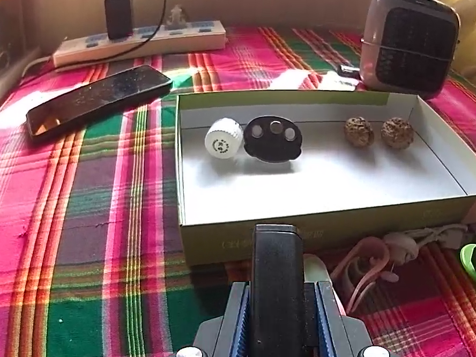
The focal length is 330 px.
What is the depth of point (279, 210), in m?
0.224
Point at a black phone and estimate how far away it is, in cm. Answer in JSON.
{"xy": [98, 98], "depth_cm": 28.8}
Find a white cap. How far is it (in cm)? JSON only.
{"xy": [222, 136], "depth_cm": 23.8}
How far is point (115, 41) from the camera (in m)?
0.380
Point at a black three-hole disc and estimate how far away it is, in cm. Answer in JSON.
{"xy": [273, 137], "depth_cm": 25.3}
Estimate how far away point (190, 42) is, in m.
0.406
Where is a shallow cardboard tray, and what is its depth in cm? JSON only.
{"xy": [334, 219], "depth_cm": 18.1}
